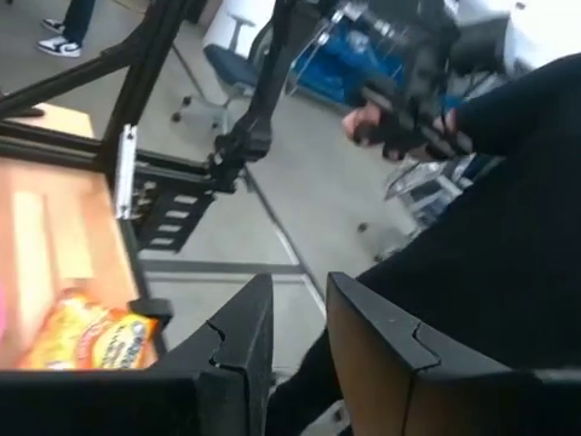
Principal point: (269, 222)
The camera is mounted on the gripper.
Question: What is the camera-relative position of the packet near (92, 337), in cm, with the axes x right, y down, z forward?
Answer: (-19.0, 12.4, 42.0)

